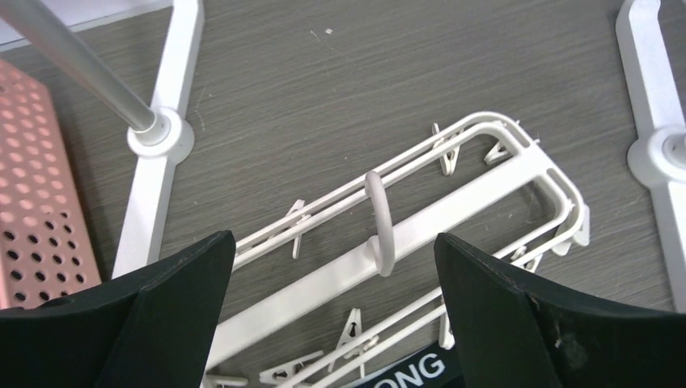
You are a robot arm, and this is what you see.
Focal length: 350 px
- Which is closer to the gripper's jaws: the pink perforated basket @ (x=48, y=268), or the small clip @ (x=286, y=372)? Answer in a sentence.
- The closer one is the small clip.
